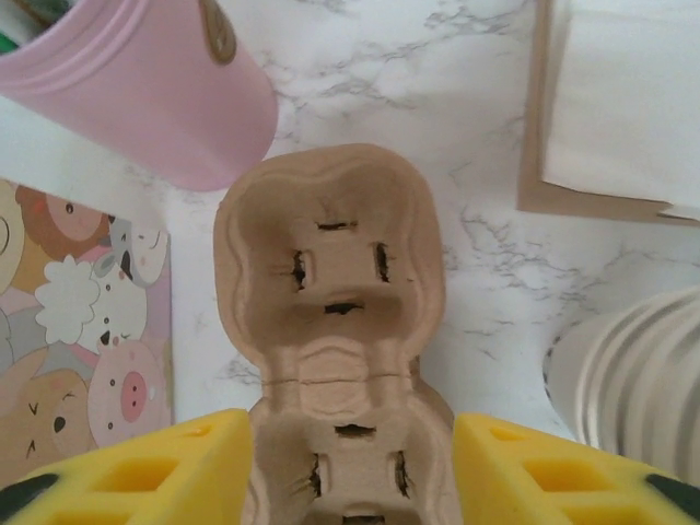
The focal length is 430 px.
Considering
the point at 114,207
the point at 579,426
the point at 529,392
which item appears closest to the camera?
the point at 579,426

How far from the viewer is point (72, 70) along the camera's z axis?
16.6 centimetres

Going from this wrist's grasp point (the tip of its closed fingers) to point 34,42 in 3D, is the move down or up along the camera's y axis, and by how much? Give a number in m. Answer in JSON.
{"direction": "up", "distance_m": 0.115}

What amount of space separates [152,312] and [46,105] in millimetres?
138

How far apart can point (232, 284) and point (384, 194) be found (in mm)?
84

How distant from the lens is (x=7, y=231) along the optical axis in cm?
19.1

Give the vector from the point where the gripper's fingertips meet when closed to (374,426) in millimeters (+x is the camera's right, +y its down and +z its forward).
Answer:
(11, 40, 111)

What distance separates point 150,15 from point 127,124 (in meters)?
0.054

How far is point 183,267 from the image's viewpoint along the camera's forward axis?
30.3 cm

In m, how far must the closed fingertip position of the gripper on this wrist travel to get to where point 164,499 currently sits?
0.043

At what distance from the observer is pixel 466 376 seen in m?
0.257

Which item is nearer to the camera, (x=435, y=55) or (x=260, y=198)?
(x=260, y=198)

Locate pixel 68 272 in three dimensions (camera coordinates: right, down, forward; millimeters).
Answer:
(-145, 4, 220)

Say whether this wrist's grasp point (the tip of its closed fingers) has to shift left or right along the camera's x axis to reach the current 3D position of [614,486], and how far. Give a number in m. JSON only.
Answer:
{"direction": "right", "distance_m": 0.038}

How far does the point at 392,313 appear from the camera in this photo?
0.217m

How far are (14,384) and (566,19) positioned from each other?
1.035ft

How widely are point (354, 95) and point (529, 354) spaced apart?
200 mm

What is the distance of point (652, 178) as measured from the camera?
0.200m

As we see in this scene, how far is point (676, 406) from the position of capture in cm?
8.7

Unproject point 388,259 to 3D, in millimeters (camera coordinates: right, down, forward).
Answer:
(20, -3, 228)

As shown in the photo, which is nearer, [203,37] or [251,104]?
[203,37]

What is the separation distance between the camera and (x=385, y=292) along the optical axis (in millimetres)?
231

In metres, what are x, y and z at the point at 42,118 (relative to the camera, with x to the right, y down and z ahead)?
(-0.248, -0.119, 0.345)

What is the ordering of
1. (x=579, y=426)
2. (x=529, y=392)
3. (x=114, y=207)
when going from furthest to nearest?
1. (x=114, y=207)
2. (x=529, y=392)
3. (x=579, y=426)

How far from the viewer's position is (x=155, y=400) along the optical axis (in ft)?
0.891

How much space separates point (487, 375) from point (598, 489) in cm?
19.8
